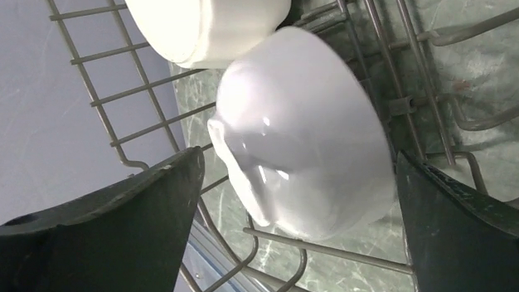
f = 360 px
how far sideways is the dish rack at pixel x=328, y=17 from the tool tip
Tell me briefly.
Answer:
About 1.3 cm to the right.
From the fingertips, how far forward (along the gripper axis) is the dish rack? Tell me briefly.
Answer:
Estimated 8.1 cm.
